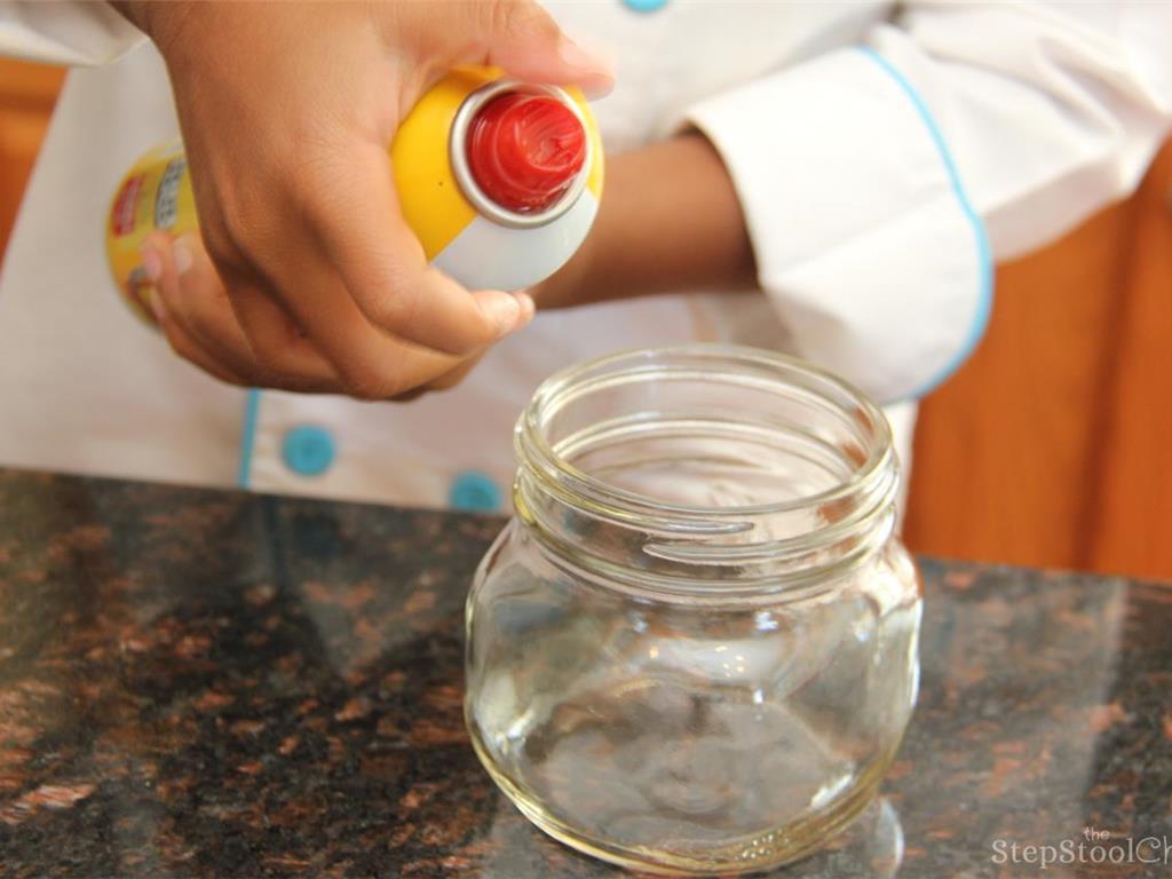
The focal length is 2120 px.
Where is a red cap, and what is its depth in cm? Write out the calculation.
Position in the image: (525, 150)
Edge pixels: (514, 211), (537, 95)
Span in the image = √((537 − 514)² + (211 − 95)²) = 118 px
Real span ≈ 2.6 cm
Distance = focal length × real span / span in the image = 2120 × 2.6 / 118 = 46.7 cm
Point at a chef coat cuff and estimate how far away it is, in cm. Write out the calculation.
Position in the image: (856, 218)
Edge pixels: (785, 70), (936, 383)
Span in the image = √((936 − 785)² + (383 − 70)²) = 348 px
Real span ≈ 11.2 cm
Distance = focal length × real span / span in the image = 2120 × 11.2 / 348 = 68.2 cm
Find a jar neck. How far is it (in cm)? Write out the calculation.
Position in the image: (704, 472)
Edge pixels: (519, 457), (894, 485)
Span in the image = √((894 − 519)² + (485 − 457)²) = 376 px
Real span ≈ 9.7 cm
Distance = focal length × real span / span in the image = 2120 × 9.7 / 376 = 54.7 cm
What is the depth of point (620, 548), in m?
0.496
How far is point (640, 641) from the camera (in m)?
0.507
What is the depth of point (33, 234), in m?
0.758
